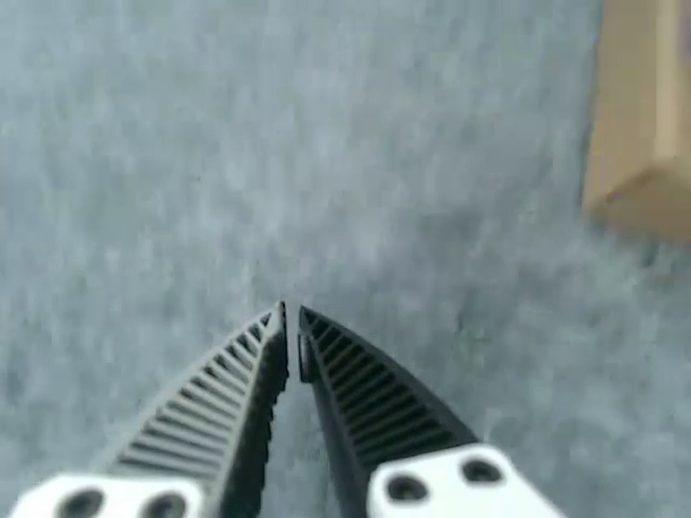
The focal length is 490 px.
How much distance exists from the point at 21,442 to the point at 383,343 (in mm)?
109

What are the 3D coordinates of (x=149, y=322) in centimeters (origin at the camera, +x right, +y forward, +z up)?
(-5.7, 14.9, -2.0)

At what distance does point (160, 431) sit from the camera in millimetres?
91

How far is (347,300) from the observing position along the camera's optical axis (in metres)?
0.154

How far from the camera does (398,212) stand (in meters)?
0.161

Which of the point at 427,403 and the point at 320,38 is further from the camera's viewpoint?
the point at 320,38

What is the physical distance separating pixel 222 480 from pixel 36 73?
152mm

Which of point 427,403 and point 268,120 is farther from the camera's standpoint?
point 268,120

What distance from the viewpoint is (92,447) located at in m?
0.141

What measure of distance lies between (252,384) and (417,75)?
122mm

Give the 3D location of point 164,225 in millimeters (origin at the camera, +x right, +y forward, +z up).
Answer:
(-54, 155, 10)

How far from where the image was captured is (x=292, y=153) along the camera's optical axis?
0.532ft

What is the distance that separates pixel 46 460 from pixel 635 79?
20.5 centimetres

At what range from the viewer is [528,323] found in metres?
0.157

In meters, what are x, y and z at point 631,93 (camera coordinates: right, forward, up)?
(0.089, 0.148, 0.049)

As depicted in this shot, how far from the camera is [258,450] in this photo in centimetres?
9.9

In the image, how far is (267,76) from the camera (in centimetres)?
16.8

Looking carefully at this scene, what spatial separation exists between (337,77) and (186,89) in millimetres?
51

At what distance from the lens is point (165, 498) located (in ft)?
0.238

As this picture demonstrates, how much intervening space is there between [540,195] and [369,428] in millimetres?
110
